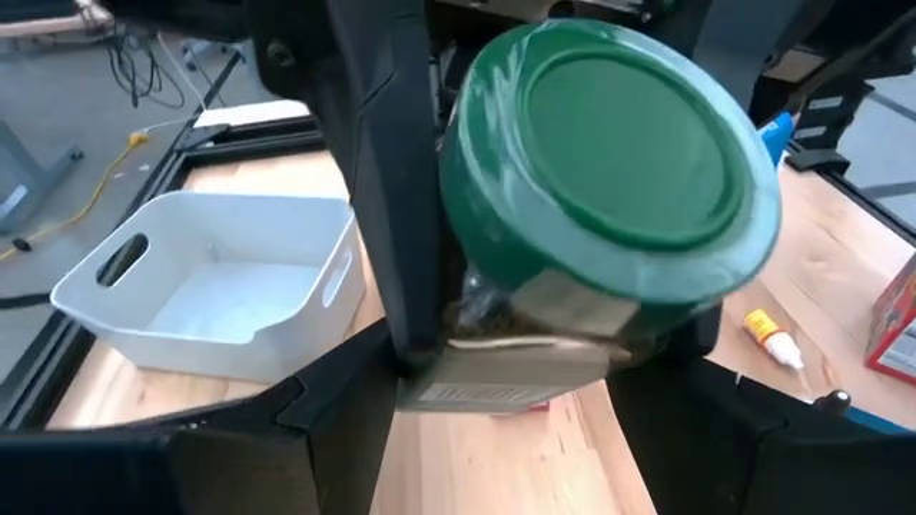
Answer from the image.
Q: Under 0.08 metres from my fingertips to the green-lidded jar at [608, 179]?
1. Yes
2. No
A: 1. Yes
